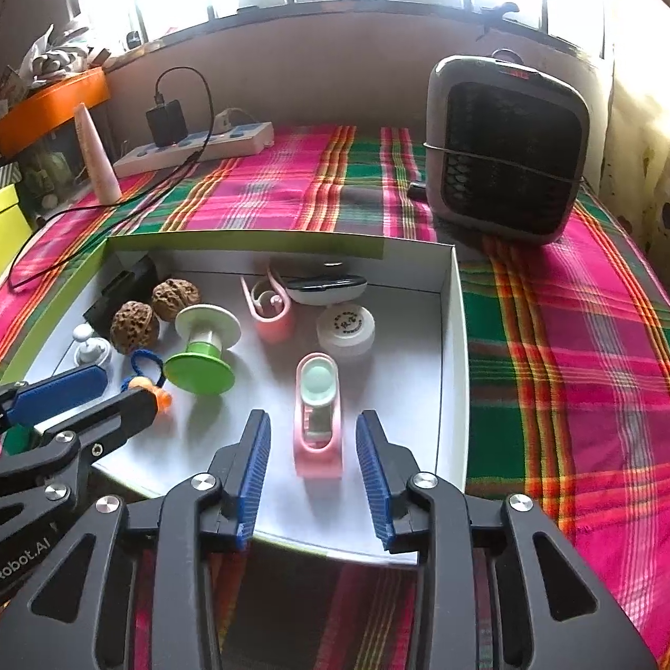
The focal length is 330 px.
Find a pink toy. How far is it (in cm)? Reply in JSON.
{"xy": [316, 435], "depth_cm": 11.6}
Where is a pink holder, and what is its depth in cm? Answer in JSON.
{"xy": [269, 304], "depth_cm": 16.9}
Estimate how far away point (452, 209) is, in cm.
20.5
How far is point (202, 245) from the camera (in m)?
0.192
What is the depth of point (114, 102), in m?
0.421
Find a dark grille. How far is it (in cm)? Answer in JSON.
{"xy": [489, 121], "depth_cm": 14.6}
